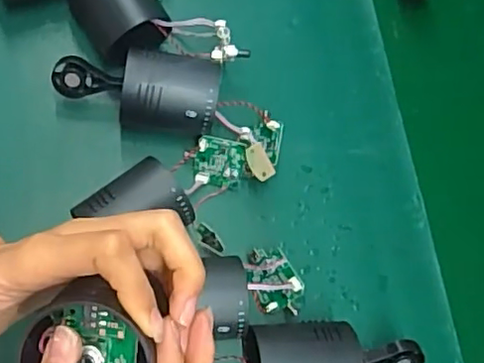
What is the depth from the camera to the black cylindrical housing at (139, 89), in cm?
42.6
